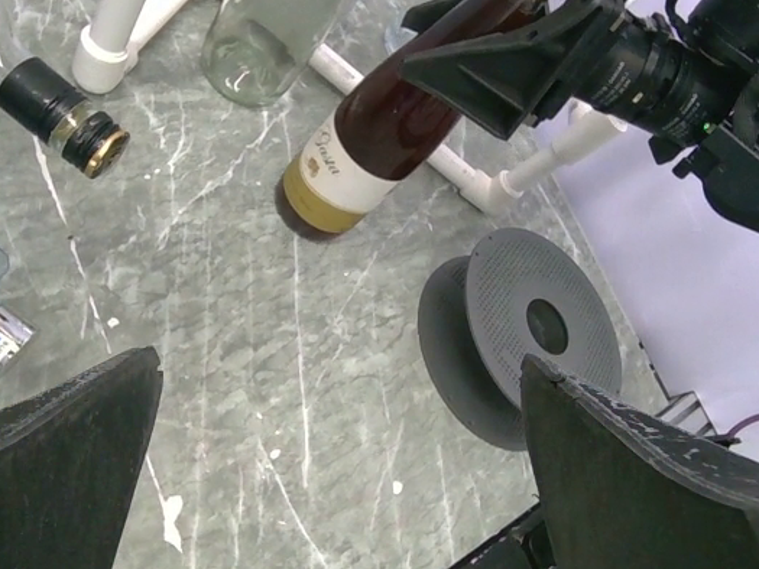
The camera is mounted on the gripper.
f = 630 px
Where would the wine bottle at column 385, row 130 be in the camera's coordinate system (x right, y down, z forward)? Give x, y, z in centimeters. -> 1.5, -11.2, 43.0
